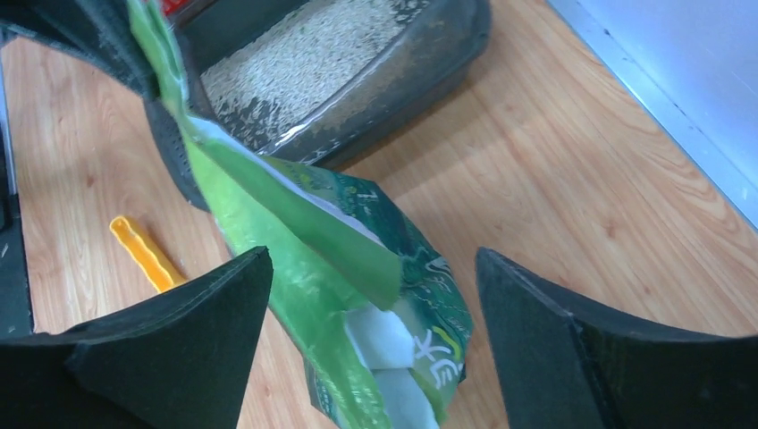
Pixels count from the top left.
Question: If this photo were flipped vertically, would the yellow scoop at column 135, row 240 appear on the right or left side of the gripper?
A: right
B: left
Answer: B

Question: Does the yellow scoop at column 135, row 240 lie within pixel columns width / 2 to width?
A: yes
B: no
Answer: B

